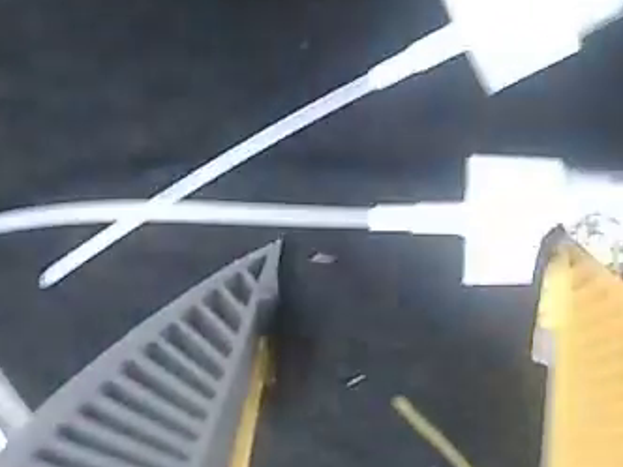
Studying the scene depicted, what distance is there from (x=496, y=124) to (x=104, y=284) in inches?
3.86

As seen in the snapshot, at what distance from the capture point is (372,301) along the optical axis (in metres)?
0.186

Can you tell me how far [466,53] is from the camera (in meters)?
0.163

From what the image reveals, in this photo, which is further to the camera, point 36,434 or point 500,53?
point 500,53

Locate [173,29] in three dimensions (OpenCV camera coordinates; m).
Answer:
(-0.029, -0.043, 0.179)

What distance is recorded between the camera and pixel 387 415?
194 mm

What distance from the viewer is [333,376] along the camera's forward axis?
0.638ft

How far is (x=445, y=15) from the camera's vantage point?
0.531 ft

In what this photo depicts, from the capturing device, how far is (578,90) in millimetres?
160

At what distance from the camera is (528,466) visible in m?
0.188

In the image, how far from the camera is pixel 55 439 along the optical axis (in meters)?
0.094

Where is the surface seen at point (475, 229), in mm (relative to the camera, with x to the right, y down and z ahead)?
(33, -1, 172)

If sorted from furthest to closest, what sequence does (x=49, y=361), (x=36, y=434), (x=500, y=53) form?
(x=49, y=361) → (x=500, y=53) → (x=36, y=434)

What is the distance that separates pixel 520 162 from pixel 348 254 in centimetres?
4.2

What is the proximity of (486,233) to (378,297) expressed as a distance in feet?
0.094

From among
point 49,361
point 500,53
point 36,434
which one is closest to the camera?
point 36,434

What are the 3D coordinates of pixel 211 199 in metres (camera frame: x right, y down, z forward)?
(-0.022, -0.007, 0.189)

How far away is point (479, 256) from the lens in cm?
17.3

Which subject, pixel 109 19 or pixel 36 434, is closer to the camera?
pixel 36 434

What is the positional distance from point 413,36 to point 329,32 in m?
0.017

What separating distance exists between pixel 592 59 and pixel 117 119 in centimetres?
10.1

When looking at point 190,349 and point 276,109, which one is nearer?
point 190,349
